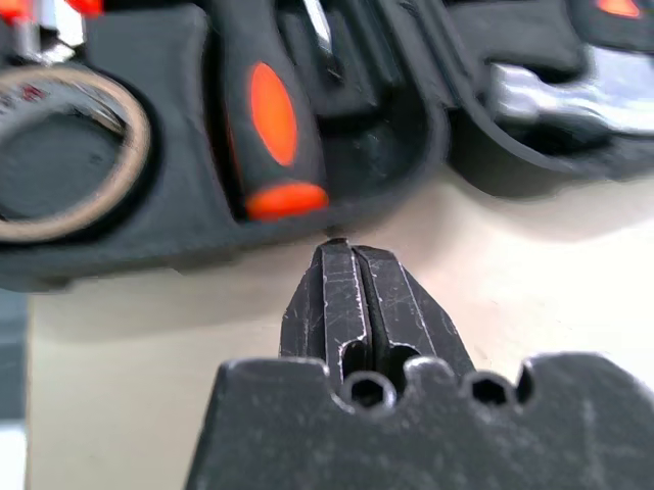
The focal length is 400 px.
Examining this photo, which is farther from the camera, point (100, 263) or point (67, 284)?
point (67, 284)

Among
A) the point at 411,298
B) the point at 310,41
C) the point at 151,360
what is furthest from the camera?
the point at 310,41

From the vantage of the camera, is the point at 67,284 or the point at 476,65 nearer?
the point at 67,284

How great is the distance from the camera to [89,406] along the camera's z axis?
0.341 ft

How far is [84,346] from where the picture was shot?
109 mm

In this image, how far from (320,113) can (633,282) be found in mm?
117

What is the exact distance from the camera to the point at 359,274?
0.08 meters

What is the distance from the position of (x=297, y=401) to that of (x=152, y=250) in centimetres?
6.1

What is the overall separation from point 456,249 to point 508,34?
0.08m

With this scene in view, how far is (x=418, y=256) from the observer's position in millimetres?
130

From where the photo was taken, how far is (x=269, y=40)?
0.13m

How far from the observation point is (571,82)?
0.448 ft

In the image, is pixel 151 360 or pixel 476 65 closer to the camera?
pixel 151 360

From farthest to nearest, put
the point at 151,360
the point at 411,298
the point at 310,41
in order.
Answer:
the point at 310,41, the point at 151,360, the point at 411,298

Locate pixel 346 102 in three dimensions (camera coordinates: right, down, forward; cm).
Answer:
(0.7, -4.3, 12.3)

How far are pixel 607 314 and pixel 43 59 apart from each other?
191mm

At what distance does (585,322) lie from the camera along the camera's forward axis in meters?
0.13

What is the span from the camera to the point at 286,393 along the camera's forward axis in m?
0.05

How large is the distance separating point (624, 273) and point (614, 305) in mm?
13

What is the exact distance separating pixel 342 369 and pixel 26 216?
9.2cm

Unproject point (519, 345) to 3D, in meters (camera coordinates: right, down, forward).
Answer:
(0.059, 0.031, 0.122)

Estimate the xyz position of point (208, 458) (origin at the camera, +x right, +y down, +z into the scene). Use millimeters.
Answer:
(-12, 23, 43)

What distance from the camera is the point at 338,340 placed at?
0.210ft
